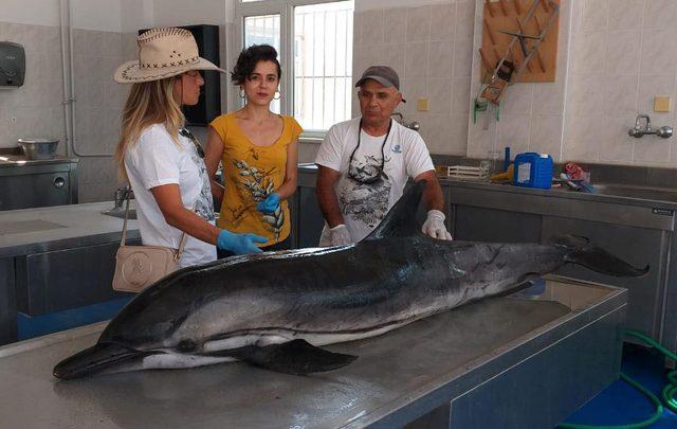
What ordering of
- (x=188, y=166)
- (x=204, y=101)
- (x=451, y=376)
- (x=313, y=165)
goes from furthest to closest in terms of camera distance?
(x=204, y=101)
(x=313, y=165)
(x=188, y=166)
(x=451, y=376)

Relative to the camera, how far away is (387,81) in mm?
3100

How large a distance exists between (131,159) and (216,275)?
68 centimetres

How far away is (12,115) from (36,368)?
6316mm

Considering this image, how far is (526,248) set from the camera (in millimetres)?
2684

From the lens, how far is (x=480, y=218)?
4945mm

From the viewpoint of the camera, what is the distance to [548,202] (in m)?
4.55

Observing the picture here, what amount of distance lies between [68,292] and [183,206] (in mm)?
1626

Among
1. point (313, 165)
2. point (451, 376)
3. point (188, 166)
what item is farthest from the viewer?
point (313, 165)

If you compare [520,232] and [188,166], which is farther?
[520,232]

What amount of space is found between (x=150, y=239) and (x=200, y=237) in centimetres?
26

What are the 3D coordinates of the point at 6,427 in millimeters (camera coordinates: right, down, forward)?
(-687, 440, 1416)

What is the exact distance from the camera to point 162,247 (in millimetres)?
2322

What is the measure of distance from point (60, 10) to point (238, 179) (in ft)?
18.5

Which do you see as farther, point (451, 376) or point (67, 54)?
point (67, 54)

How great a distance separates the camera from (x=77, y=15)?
779 centimetres

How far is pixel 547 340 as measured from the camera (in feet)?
7.05

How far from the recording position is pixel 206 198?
2.52 m

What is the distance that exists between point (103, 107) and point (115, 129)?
0.32 metres

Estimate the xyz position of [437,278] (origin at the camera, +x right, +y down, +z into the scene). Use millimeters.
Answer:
(339, 218, 2344)

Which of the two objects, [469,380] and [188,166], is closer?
[469,380]

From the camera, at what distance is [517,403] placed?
202cm

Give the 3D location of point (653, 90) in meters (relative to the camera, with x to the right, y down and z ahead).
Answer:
(2.16, -0.85, 4.70)
